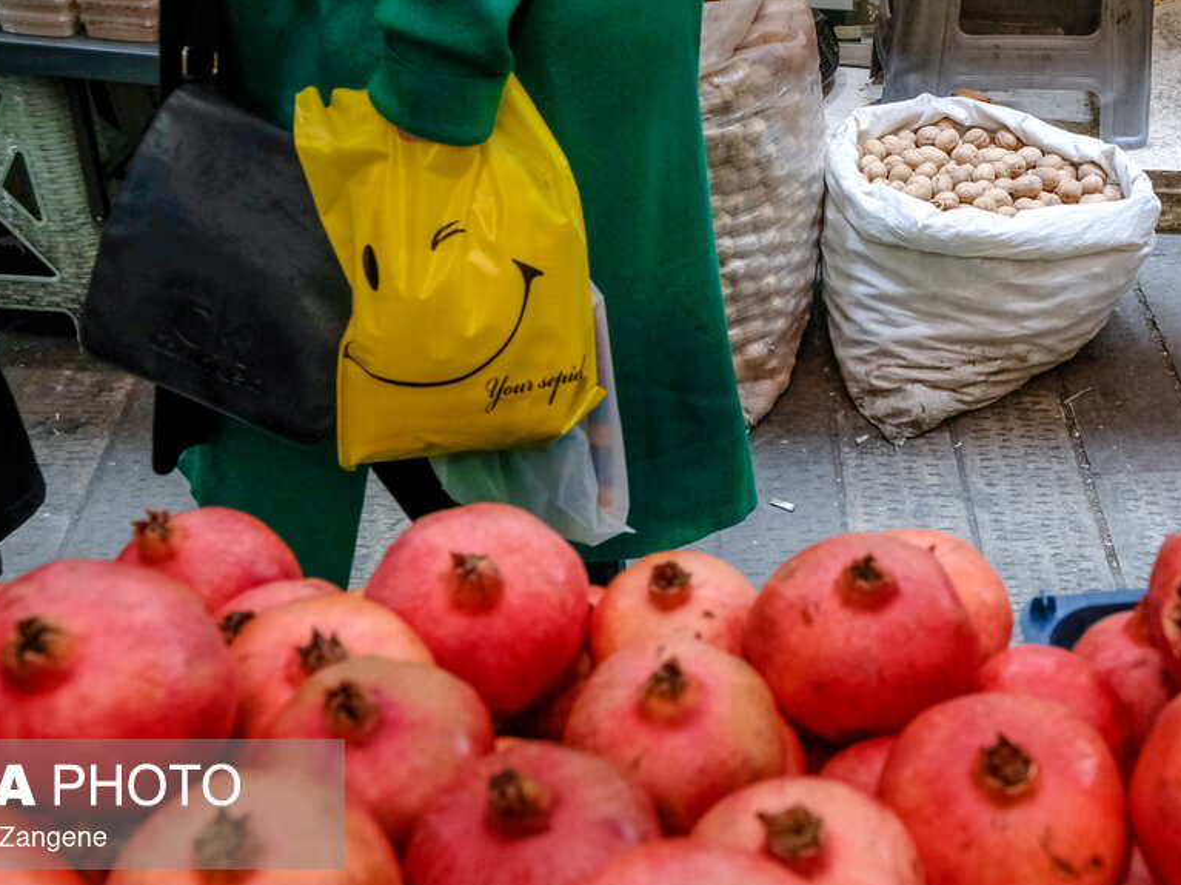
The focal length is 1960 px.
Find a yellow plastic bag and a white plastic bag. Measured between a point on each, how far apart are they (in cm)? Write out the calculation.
Yellow plastic bag: at (451, 280), depth ≈ 168.6 cm
White plastic bag: at (967, 273), depth ≈ 273.1 cm
Difference in the image plane ≈ 66.4 cm
Depth difference = 273.1 − 168.6 = 104.5 cm
Straight-line distance = √(difference in the image plane² + depth difference²) = √(66.4² + 104.5²) = 123.8 cm
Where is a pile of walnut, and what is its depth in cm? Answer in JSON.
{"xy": [981, 171], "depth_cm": 284.4}
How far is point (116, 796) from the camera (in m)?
1.30
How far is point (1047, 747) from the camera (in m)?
1.31
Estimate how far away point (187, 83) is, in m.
1.71
